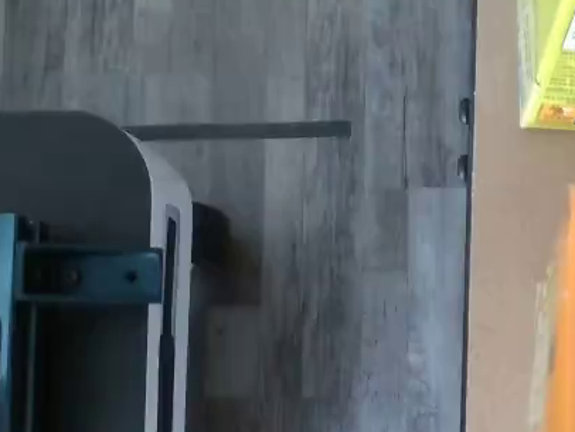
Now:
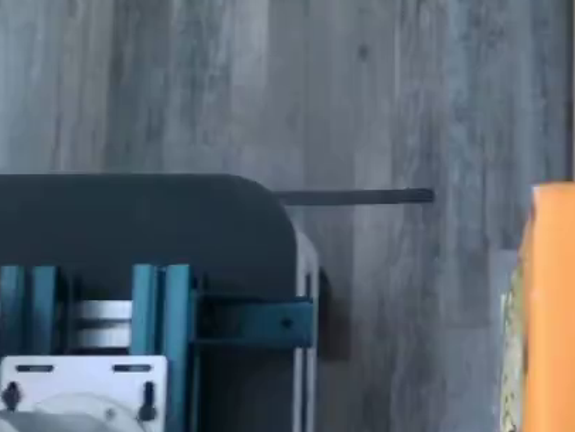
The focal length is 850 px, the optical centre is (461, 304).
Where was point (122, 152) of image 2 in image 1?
[19, 84]
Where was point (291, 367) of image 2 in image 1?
[145, 322]
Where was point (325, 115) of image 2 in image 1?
[233, 40]
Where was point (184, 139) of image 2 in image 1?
[84, 67]
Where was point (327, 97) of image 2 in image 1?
[236, 19]
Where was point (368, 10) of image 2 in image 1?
out of view
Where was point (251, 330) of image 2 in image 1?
[92, 284]
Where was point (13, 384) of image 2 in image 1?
out of view
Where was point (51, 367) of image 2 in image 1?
out of view
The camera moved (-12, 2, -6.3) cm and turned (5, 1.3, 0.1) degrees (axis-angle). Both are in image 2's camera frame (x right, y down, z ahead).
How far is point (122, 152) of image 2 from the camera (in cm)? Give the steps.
Match in image 1: (19, 84)
Lens distortion: small
Without the rotation = (19, 84) rotated by (-5, -1.3, -0.1) degrees = (2, 160)
Disparity in x = 2 - 122 = -120 px
Pixels from centre = 2 - 461 = -459 px
Depth = (focal length * move right - pixels from centre * move ahead) / disparity = (850 * (-12) - (-459) * (-6.3)) / (-120) = (-10200 - 2891.7) / (-120) = -13091.7 / (-120) = 109.1 cm
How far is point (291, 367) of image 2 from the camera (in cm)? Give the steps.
Match in image 1: (145, 322)
Lens distortion: small
Without the rotation = (145, 322) rotated by (-5, -1.3, -0.1) degrees = (121, 398)
Disparity in x = 121 - 291 = -170 px
Pixels from centre = 121 - 461 = -340 px
Depth = (focal length * move right - pixels from centre * move ahead) / disparity = (850 * (-12) - (-340) * (-6.3)) / (-170) = (-10200 - 2142) / (-170) = -12342 / (-170) = 72.6 cm
